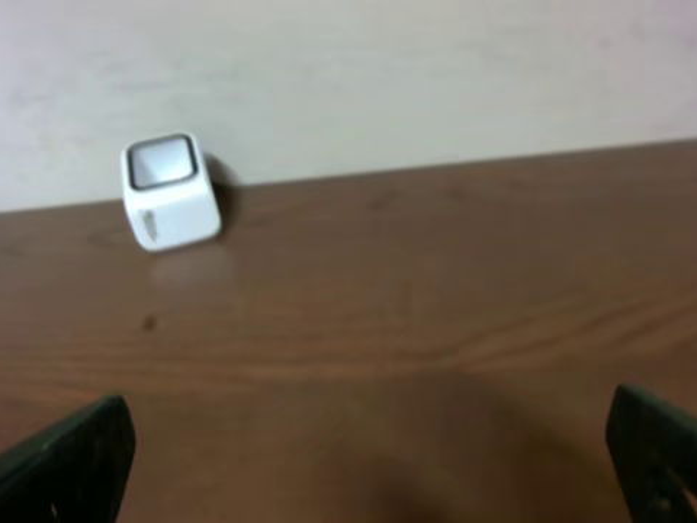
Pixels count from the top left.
* **deeper of pixel (314, 212) and pixel (66, 339):** pixel (314, 212)
* **deeper of pixel (121, 426) and pixel (205, 134):** pixel (205, 134)
* **deeper of pixel (368, 424) and pixel (147, 116):** pixel (147, 116)
* **sensor-to-pixel (307, 100) distance:** 573 mm
* **pixel (368, 424) / pixel (147, 116) distance:** 478 mm
* **pixel (205, 134) distance from pixel (121, 426):** 556 mm
* **pixel (314, 212) → pixel (66, 339) length:** 276 mm
